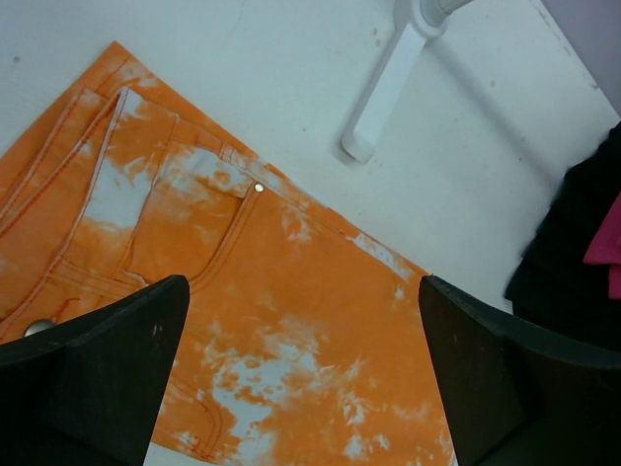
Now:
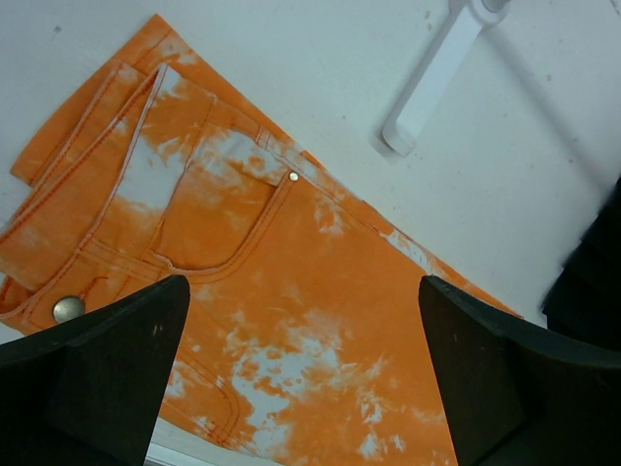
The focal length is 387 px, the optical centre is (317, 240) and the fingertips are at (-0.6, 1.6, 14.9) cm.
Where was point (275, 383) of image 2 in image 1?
[256, 392]
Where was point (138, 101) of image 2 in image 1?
[102, 123]
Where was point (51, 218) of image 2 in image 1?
[19, 243]
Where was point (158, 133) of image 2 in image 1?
[123, 154]
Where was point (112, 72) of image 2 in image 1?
[73, 97]
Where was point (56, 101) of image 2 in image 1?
[18, 128]
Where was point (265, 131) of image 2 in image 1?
[228, 146]
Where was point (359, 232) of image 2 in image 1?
[326, 237]
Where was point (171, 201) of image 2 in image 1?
[140, 219]
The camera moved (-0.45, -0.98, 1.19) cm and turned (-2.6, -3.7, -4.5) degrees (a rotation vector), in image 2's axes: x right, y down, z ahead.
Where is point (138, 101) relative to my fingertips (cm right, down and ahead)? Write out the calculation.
In image 1: (102, 123)
Lens distortion: small
Without the rotation = (102, 123) rotated by (2.6, 3.7, 4.5) degrees = (141, 92)
Shift in y = 92 - 101 = -9 px, too small to triangulate
Estimated depth ≈ 24.8 cm
Right of the camera ≈ -11.6 cm
Down from the camera ≈ -9.0 cm
From the fingertips = (right, down, depth) - fingertips = (-11.6, -9.0, 24.8) - (-0.6, 1.6, 14.9) = (-11.0, -10.6, 9.9) cm
Between the fingers? no
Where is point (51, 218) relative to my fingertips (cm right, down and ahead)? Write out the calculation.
In image 1: (19, 243)
Lens distortion: small
Without the rotation = (19, 243) rotated by (2.6, 3.7, 4.5) degrees = (58, 204)
Shift in y = 204 - 218 = -14 px
Pixels from centre = 204 - 240 = -36 px
Depth = (focal length · move down - pixels from centre · move ahead) / shift = (387 · (-0.98) - (-36) · 1.19) / (-14) = (-379.26 - (-42.84)) / (-14) = -336.42 / (-14) = 24.0 cm
Right of the camera ≈ -16.7 cm
Down from the camera ≈ -1.4 cm
From the fingertips = (right, down, depth) - fingertips = (-16.7, -1.4, 24.0) - (-0.6, 1.6, 14.9) = (-16.1, -3.0, 9.1) cm
Between the fingers? no
